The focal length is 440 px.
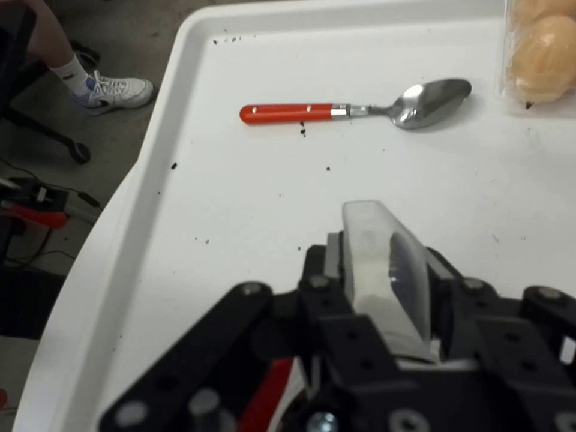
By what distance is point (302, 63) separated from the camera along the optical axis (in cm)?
40.2

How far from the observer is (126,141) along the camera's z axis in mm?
1573

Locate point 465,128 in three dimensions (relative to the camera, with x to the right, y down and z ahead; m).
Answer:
(0.136, -0.067, 0.337)

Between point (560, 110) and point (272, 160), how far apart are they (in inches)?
8.70

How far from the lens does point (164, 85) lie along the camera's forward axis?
0.41 m

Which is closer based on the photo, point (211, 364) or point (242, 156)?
point (211, 364)

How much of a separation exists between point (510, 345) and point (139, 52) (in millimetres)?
1857

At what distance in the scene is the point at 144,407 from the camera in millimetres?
82

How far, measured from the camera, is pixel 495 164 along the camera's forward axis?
322mm

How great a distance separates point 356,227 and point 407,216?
173mm

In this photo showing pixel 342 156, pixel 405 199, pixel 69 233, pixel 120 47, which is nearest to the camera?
pixel 405 199

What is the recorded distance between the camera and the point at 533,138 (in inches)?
12.59

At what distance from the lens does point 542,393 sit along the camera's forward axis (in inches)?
3.10

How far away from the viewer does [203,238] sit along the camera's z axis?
374 millimetres

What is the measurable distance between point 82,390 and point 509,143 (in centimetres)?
37.3

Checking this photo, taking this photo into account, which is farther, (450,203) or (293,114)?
(293,114)

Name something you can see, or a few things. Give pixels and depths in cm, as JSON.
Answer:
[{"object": "spoon", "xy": [353, 110], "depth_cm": 36.5}, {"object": "white shoe", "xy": [116, 90], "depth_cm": 157.3}]

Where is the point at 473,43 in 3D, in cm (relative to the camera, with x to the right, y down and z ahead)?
(15.0, -14.0, 35.8)
